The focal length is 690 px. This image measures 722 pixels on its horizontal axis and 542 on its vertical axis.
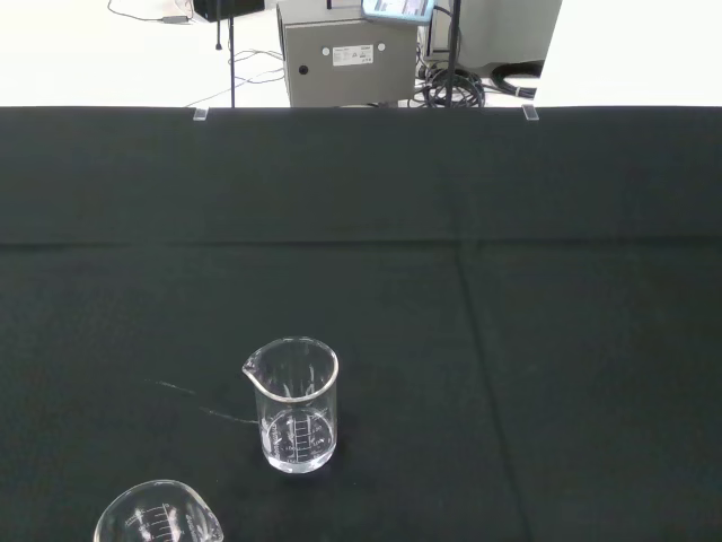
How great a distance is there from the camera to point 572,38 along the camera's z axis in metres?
1.824

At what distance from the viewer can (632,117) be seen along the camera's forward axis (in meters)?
1.041

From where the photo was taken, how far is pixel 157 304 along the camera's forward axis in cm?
71.8

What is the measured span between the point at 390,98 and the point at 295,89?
30.0 centimetres

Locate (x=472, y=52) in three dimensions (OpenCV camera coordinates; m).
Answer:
(0.382, -0.779, 2.452)

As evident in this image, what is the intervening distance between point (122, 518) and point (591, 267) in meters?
0.548

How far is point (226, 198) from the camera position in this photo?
0.865 meters

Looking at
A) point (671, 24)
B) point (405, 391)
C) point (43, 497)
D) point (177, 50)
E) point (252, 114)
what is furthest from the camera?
point (177, 50)

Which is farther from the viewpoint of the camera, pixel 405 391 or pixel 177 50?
pixel 177 50

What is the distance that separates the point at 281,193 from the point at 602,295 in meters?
0.404

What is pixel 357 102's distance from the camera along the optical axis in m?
2.130

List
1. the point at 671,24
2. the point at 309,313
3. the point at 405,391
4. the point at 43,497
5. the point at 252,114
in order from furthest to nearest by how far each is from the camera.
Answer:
the point at 671,24, the point at 252,114, the point at 309,313, the point at 405,391, the point at 43,497

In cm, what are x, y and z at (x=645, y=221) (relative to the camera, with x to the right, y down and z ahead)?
(34.1, -6.1, 84.1)

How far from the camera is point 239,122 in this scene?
1.012 meters

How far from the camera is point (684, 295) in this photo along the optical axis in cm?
74.3

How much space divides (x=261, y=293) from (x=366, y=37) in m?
1.469

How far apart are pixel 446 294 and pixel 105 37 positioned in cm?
247.2

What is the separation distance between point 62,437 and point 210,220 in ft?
1.051

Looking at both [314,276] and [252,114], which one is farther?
[252,114]

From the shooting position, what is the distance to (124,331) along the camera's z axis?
0.688 meters

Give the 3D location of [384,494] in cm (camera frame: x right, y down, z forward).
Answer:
(1.6, 17.8, 55.5)

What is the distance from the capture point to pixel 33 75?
8.159ft

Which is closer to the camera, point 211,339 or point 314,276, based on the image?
point 211,339
